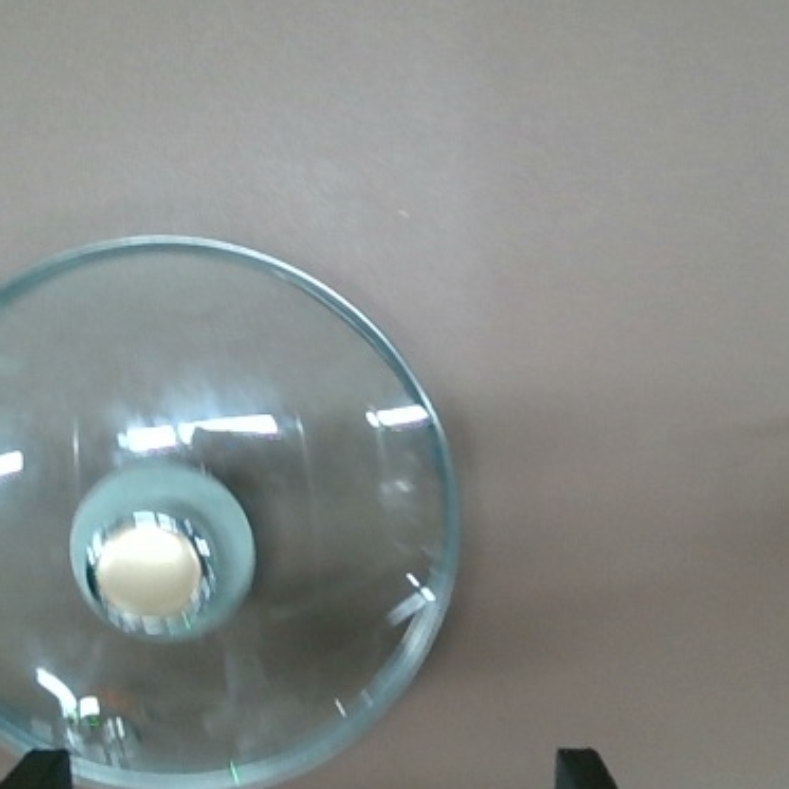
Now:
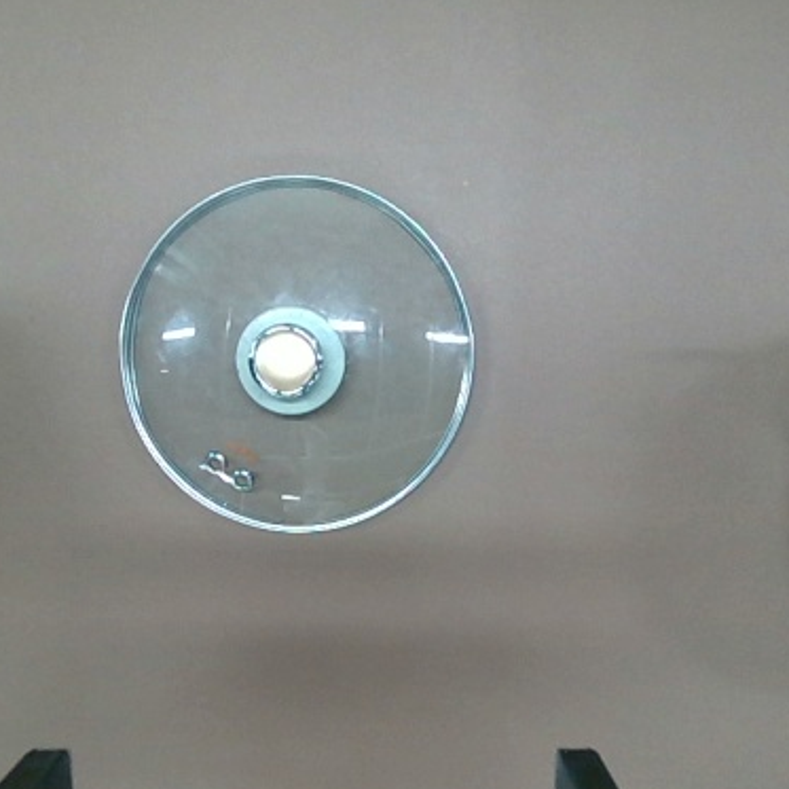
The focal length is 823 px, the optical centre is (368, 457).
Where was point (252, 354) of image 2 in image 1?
[93, 569]
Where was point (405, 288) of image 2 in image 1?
[330, 394]
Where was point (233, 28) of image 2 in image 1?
out of view
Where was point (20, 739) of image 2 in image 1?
out of view
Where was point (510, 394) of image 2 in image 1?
[517, 530]
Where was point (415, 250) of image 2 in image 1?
[338, 332]
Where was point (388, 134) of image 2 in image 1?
[265, 149]
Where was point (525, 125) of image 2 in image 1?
[485, 107]
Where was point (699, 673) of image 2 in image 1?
out of view
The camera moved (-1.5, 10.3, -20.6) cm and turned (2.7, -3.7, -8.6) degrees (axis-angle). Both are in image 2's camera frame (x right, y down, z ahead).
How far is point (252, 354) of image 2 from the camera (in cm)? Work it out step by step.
Same point in image 1: (93, 569)
Lens distortion: small
Corrected for the turn = (93, 569) rotated by (-2.7, 3.7, 8.6) degrees = (133, 568)
Parallax in y = 568 - 354 = 214 px
Pixels from centre = 568 - 457 = 111 px
Depth = (focal length * move down - pixels from centre * move ahead) / parallax = (823 * 10.3 - 111 * (-20.6)) / 214 = (8476.9 - (-2286.6)) / 214 = 10763.5 / 214 = 50.3 cm
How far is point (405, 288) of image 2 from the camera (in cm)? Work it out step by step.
Same point in image 1: (330, 394)
Lens distortion: small
Corrected for the turn = (330, 394) rotated by (-2.7, 3.7, 8.6) degrees = (390, 432)
Parallax in y = 432 - 288 = 144 px
Pixels from centre = 432 - 457 = -25 px
Depth = (focal length * move down - pixels from centre * move ahead) / parallax = (823 * 10.3 - (-25) * (-20.6)) / 144 = (8476.9 - 515) / 144 = 7961.9 / 144 = 55.3 cm
